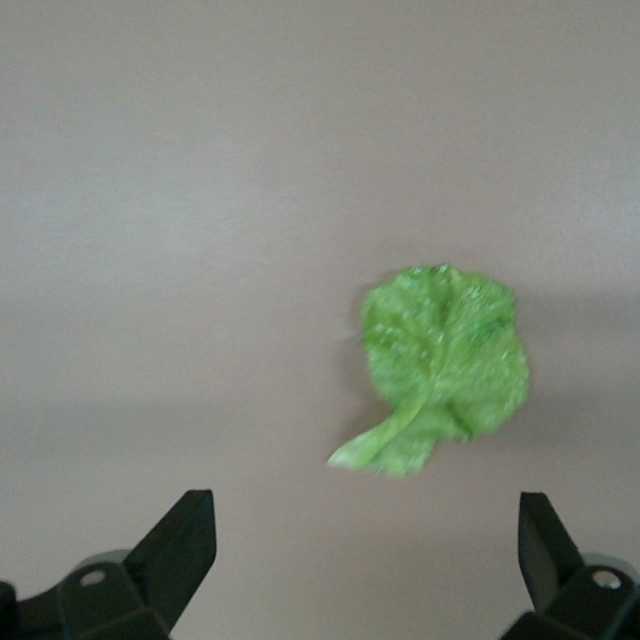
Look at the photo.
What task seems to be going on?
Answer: The gripper seems to be about to pick up the green leaf.
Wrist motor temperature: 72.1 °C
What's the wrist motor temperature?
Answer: 72.1 °C
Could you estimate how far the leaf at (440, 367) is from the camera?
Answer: By my estimate, the leaf at (440, 367) is 35.4 centimeters from the camera.
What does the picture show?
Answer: A green, lettuce-like leaf lies on a plain greyish surface, with two black gripper fingers at the bottom edge.
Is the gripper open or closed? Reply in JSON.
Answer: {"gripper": "open"}
